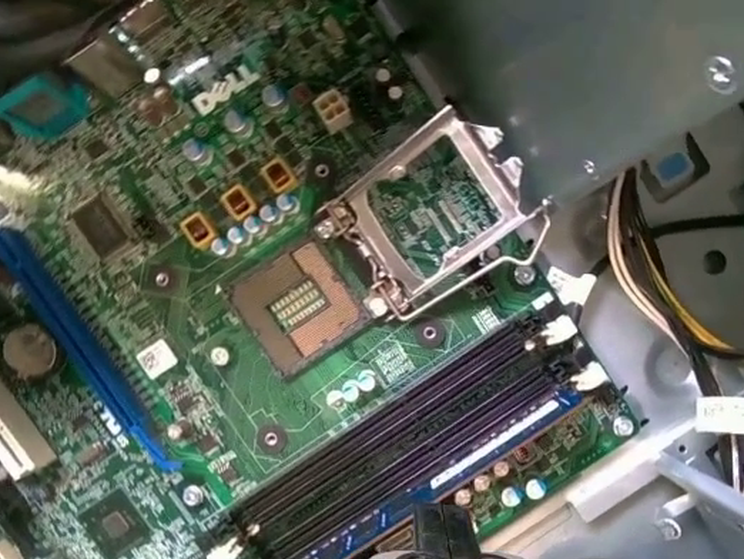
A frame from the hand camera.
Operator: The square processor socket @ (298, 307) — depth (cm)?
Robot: 21.9 centimetres
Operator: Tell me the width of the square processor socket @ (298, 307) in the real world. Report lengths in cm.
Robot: 3.9 centimetres
